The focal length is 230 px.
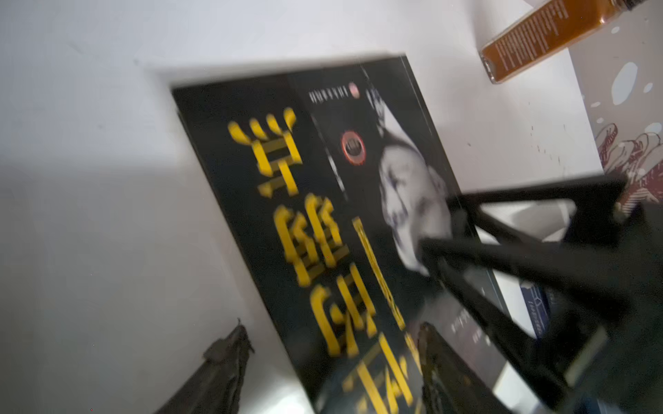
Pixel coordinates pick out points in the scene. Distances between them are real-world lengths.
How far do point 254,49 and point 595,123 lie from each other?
67.3cm

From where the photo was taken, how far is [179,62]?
10.2 cm

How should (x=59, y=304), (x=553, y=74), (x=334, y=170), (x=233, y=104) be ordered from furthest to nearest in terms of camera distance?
(x=553, y=74) > (x=334, y=170) > (x=233, y=104) > (x=59, y=304)

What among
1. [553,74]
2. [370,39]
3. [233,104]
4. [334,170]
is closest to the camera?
[233,104]

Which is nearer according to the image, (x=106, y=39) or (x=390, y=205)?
(x=106, y=39)

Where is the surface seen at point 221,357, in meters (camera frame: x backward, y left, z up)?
(-0.074, 0.035, -0.046)

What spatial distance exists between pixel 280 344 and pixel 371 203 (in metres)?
0.083

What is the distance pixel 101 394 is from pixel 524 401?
271 mm

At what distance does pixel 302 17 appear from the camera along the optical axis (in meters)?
0.139

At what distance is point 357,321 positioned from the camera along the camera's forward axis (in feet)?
0.395

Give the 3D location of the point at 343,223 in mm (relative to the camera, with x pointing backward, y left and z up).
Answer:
(-127, -7, -10)

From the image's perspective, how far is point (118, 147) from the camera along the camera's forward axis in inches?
3.44

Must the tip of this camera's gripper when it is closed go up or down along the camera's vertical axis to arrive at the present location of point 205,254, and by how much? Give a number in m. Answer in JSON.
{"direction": "up", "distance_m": 0.031}

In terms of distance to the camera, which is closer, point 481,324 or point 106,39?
point 106,39

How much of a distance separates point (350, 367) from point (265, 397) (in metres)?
0.041

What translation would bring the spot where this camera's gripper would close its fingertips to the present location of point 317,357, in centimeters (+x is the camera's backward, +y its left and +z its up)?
(-1.4, 0.6, -1.7)

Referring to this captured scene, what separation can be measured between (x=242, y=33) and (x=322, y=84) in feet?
0.154

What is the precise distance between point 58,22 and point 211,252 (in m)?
0.096

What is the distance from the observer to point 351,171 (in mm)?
135

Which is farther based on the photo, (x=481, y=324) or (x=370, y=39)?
(x=370, y=39)

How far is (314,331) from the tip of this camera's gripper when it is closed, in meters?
0.018

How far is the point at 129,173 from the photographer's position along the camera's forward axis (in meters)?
0.088

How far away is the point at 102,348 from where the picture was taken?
7.8 centimetres

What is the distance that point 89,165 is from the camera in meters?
0.083

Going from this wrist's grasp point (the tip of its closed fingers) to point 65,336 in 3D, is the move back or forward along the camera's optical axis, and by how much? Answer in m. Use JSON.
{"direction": "back", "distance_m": 0.021}

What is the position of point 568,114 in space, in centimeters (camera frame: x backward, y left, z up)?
(-36.7, -37.9, 13.3)

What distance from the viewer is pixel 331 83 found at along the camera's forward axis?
0.141 m
